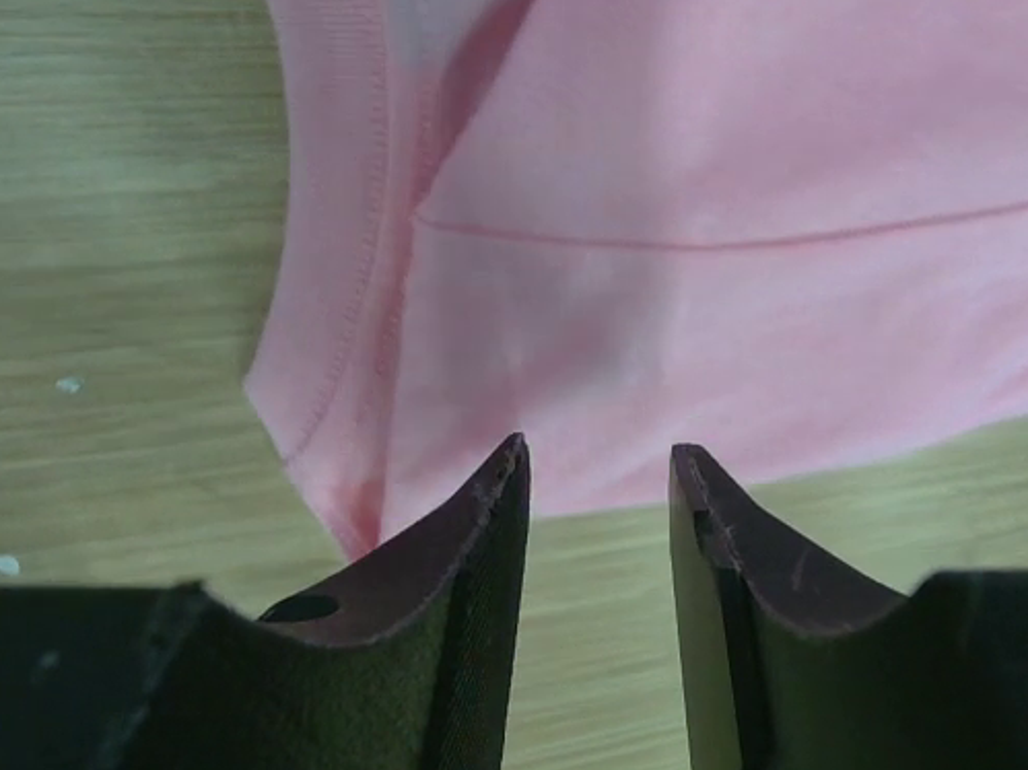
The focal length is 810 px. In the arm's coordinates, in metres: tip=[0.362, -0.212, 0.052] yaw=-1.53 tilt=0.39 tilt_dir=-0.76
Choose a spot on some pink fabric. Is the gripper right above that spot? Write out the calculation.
Pink fabric: at (800, 165)
Going straight down, the gripper lands at: (574, 386)
Gap right in the picture ~ 0.043 m
Gap up in the picture ~ 0.044 m
Picture right, in the arm's axes = (cos(yaw), sin(yaw)) = (cos(-1.53), sin(-1.53)) = (0.041, -0.999)
Picture up, in the arm's axes = (-sin(yaw), cos(yaw)) = (0.999, 0.041)
Move = gap right * picture right + gap up * picture up = 0.043 * (0.041, -0.999) + 0.044 * (0.999, 0.041) = (0.046, -0.041) m
Goal = tip + move = (0.362, -0.212) + (0.046, -0.041) = (0.408, -0.253) m
Length of the move = sqrt(0.046**2 + (-0.041)**2) = 0.062 m
Lined up (within 0.02 m)? 0.062 >= 0.02, so no
